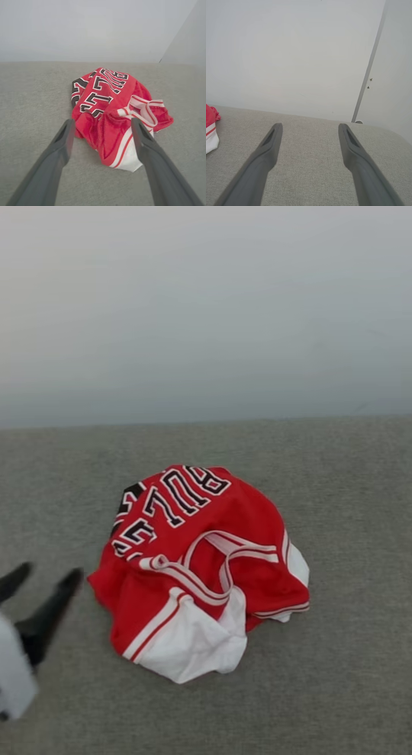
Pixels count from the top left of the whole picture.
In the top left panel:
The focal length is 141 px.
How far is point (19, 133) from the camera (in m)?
0.246
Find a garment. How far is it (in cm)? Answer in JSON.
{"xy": [111, 111], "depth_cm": 21.9}
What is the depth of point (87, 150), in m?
0.255
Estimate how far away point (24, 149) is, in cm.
23.1
